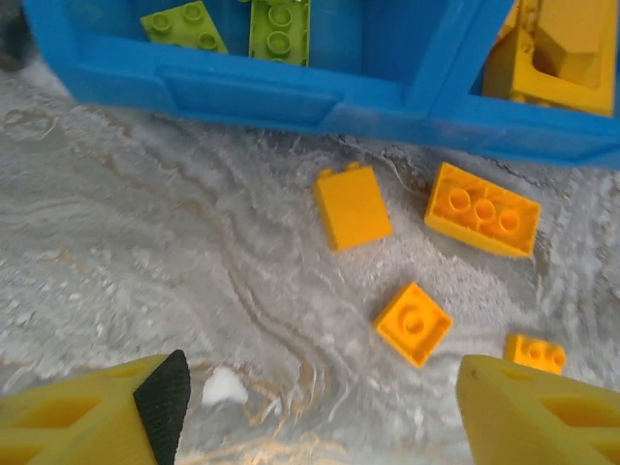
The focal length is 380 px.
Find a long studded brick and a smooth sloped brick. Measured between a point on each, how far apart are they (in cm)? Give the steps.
Long studded brick: at (481, 209), depth: about 20.9 cm
Smooth sloped brick: at (354, 205), depth: about 19.8 cm
Gap in the image plane: about 7.2 cm
Depth gap = 20.9 - 19.8 = 1.1 cm
Straight-line distance = sqrt(gap in the image plane^2 + depth gap^2) = sqrt(7.2^2 + 1.1^2) = 7.3 cm
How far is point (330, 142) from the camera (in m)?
0.22
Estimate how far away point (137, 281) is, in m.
0.18
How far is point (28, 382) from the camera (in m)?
0.17
